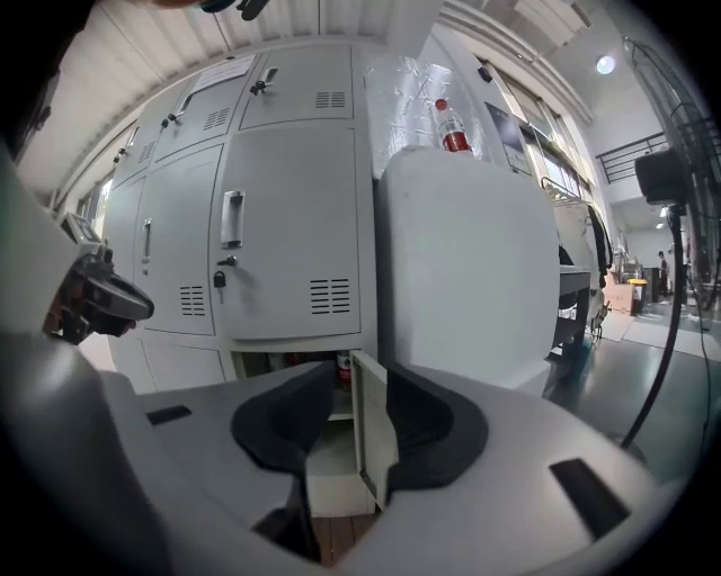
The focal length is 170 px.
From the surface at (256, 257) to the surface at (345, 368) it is 37.1 cm.
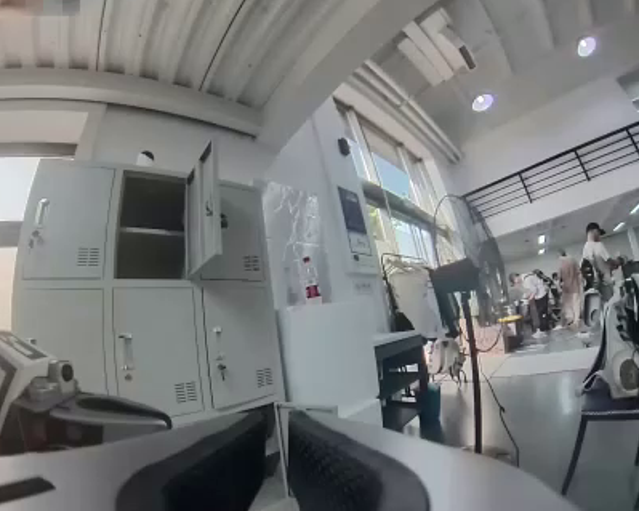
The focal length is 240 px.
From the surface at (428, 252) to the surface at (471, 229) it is 213.8 cm.
